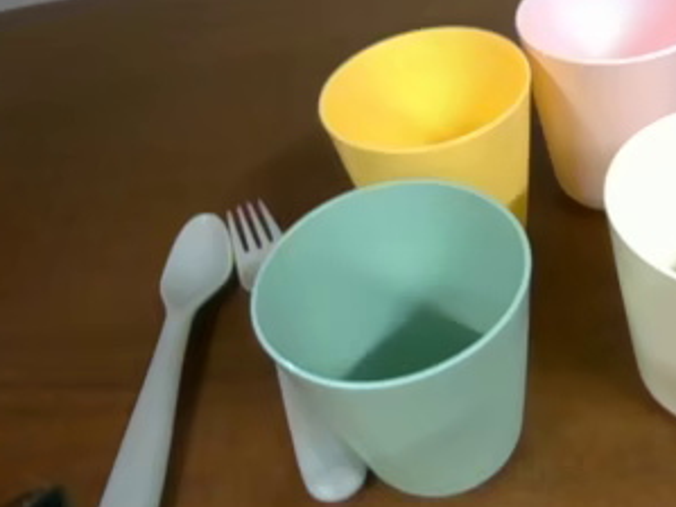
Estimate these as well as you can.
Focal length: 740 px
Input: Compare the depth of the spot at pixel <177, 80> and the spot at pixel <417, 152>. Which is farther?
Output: spot at pixel <177, 80>
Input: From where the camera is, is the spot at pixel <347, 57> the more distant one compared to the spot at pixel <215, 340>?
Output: yes
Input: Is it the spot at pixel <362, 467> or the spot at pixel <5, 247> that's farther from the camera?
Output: spot at pixel <5, 247>
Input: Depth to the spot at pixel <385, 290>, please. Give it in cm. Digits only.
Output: 25.0
